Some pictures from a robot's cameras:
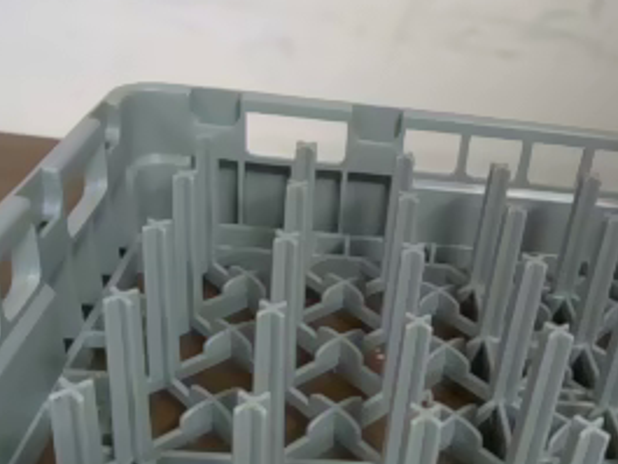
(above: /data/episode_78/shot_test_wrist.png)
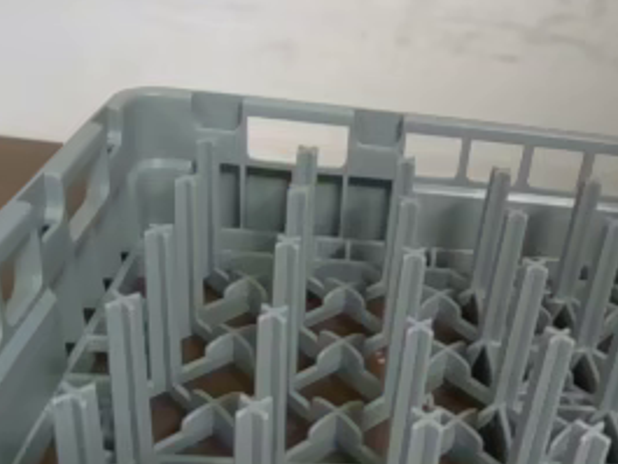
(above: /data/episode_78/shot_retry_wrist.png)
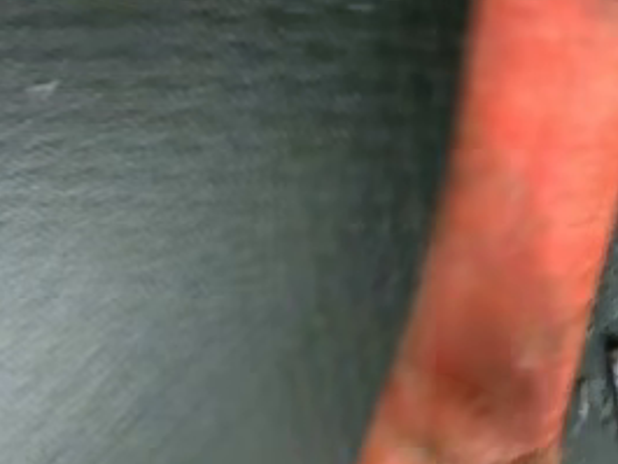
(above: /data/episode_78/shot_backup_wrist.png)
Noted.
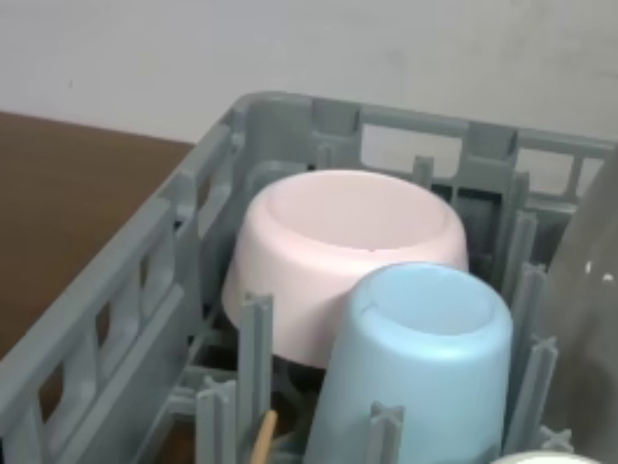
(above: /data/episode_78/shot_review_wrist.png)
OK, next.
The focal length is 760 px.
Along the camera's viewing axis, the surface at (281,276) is 31 centimetres out.
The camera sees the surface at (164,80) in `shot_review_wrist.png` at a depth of 64 centimetres.
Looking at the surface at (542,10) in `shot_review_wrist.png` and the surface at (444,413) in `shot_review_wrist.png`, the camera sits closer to the surface at (444,413) in `shot_review_wrist.png`.
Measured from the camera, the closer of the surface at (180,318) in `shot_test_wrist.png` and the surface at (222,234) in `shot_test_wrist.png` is the surface at (180,318) in `shot_test_wrist.png`.
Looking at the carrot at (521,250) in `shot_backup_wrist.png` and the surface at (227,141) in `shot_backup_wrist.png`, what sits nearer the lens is the carrot at (521,250) in `shot_backup_wrist.png`.
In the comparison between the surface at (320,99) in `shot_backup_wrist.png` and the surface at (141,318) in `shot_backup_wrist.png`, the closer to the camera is the surface at (320,99) in `shot_backup_wrist.png`.
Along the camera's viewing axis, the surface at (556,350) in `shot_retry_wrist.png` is 29 centimetres out.
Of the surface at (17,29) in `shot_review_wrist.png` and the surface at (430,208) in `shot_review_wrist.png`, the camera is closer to the surface at (430,208) in `shot_review_wrist.png`.
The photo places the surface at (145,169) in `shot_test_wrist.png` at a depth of 47 centimetres.
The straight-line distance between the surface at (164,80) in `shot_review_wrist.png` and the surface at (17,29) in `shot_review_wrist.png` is 12 centimetres.
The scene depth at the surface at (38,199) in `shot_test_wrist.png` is 34 centimetres.
